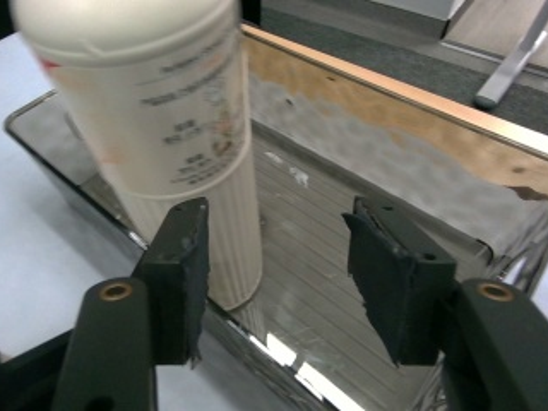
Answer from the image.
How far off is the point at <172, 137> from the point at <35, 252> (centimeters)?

20.1 centimeters

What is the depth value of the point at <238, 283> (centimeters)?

19.4 centimeters

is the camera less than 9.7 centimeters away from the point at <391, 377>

no

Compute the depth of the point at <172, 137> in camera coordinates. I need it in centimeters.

9.9 centimeters

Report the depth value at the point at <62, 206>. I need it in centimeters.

26.2 centimeters

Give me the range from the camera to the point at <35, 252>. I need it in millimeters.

240 millimeters

